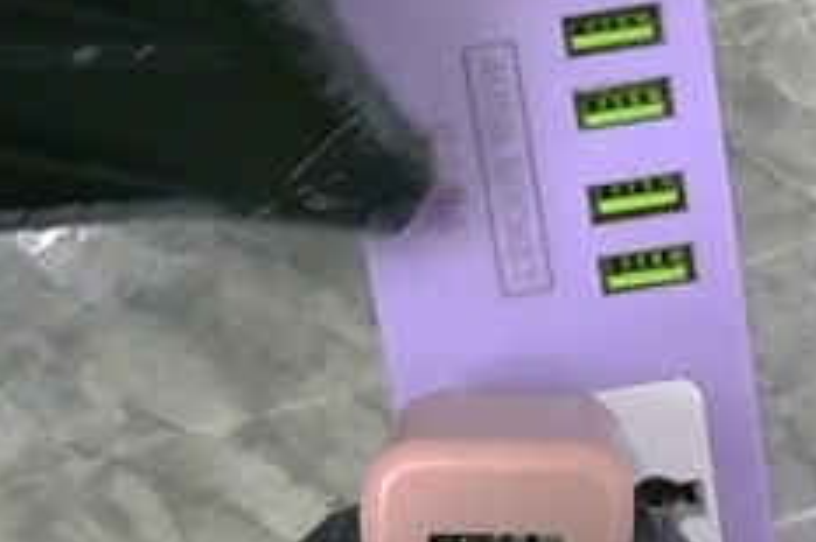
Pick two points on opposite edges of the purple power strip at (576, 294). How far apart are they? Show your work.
True size ≈ 4.8 cm
Opposite edges: (379, 319), (741, 274)
Size in pixels = √((741 − 379)² + (319 − 274)²) = 365 px
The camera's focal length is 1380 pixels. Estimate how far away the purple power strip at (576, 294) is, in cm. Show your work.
Depth = focal length × true size / size in pixels = 1380 × 4.8 / 365 = 18.1 cm
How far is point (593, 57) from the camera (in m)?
0.176
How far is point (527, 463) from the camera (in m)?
0.128
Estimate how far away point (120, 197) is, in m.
0.149
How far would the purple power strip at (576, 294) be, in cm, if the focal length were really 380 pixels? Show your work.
Depth = focal length × true size / size in pixels = 380 × 4.8 / 365 = 5.0 cm
